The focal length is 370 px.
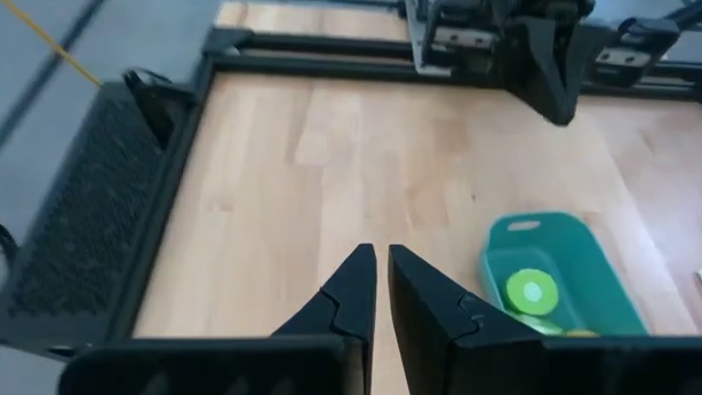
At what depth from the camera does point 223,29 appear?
0.533 meters

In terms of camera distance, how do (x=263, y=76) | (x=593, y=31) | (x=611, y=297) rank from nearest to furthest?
(x=593, y=31) → (x=611, y=297) → (x=263, y=76)

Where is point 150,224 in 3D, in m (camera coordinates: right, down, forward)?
(-0.203, 0.028, 0.373)

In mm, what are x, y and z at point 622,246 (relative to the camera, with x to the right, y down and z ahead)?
(299, 54, 403)

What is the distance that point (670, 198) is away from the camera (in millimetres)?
444

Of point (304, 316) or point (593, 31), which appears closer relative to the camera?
point (304, 316)

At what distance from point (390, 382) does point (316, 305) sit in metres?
0.286

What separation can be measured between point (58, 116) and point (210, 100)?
4.724ft

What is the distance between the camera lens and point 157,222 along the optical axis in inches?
14.80

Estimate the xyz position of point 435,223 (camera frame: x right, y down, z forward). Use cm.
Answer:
(9.2, 2.9, 40.5)

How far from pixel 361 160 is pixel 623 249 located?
1.004ft

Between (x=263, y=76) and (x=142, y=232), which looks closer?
(x=142, y=232)

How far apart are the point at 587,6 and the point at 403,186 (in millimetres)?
234

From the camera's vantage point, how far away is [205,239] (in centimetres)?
37.8

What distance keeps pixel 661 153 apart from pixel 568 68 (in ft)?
1.142

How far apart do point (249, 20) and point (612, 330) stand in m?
0.610

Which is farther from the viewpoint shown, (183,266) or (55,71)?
(55,71)

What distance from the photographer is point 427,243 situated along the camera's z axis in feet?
1.286

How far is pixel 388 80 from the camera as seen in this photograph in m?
0.526

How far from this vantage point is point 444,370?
63 millimetres

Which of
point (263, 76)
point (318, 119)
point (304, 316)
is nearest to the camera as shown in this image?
point (304, 316)

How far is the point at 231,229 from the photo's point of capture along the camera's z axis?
0.386 meters

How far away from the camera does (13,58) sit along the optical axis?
165.9 cm
